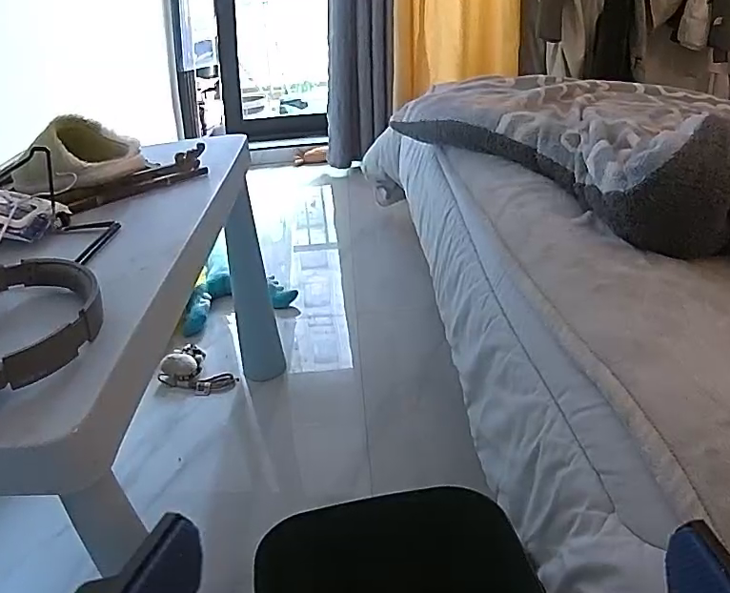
the spot at [151, 103] range from camera ... 2.1 m
viewer distance to the spot at [521, 1] ... 1.9 m
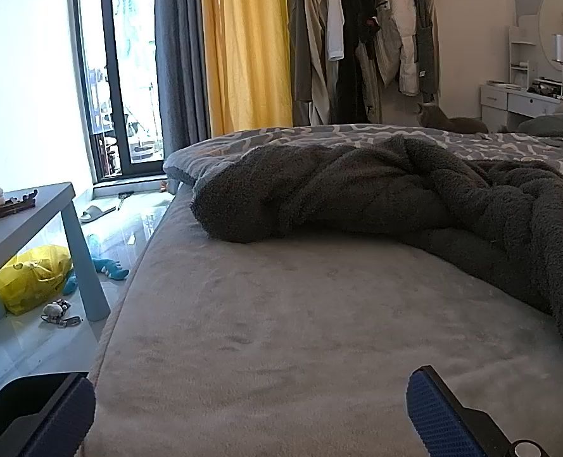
the spot at [256, 71] range from camera ... 2.1 m
viewer distance to the spot at [411, 280] ... 0.5 m
